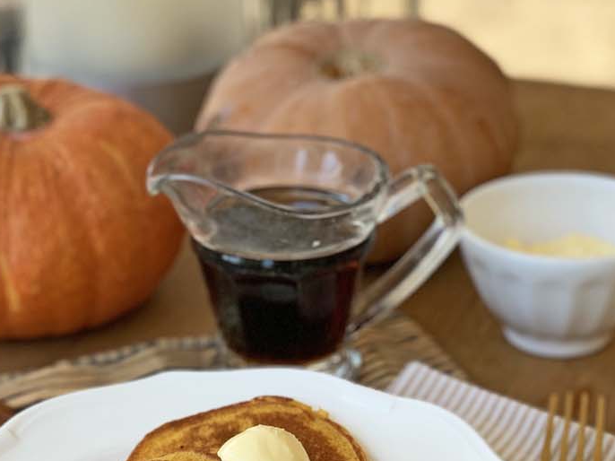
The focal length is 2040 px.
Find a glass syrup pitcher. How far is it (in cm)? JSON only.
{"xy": [298, 239], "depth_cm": 84.1}
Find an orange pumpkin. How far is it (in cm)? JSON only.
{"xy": [14, 208], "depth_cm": 91.3}
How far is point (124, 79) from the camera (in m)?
1.12
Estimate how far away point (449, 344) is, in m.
0.94
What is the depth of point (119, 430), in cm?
79.3
